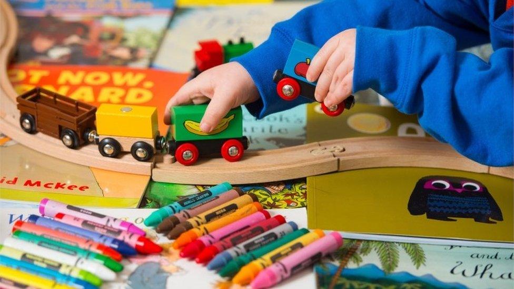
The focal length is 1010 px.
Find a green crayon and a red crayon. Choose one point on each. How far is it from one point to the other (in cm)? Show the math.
Green crayon: pixel (68, 249), depth ≈ 80.7 cm
Red crayon: pixel (66, 238), depth ≈ 82.1 cm
Offset across the image ≈ 0.8 cm
Depth offset = 82.1 − 80.7 = 1.4 cm
Straight-line distance = √(offset across the image² + depth offset²) = √(0.8² + 1.4²) = 1.6 cm
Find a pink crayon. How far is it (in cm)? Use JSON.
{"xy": [87, 215], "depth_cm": 85.5}
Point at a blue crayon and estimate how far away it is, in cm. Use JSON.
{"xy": [83, 233], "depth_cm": 83.0}
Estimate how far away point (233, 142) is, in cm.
96.3
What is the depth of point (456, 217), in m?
0.903
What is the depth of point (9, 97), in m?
1.088
